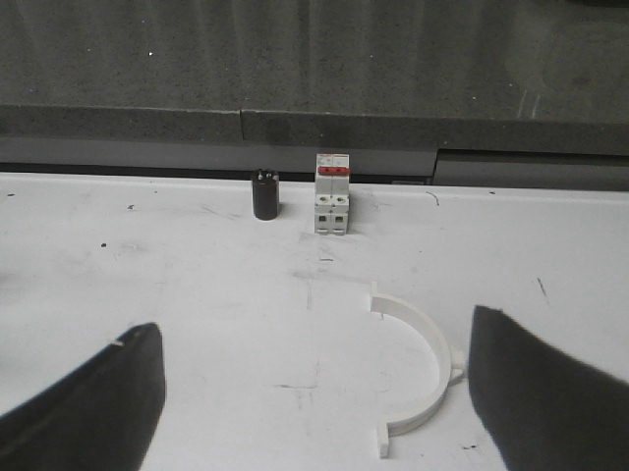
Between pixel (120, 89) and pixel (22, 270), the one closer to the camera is pixel (22, 270).
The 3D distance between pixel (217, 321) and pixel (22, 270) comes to 8 inches.
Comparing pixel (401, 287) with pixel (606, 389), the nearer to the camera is pixel (606, 389).
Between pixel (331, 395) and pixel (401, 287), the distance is 5 inches.
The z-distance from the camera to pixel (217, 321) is 17 inches.
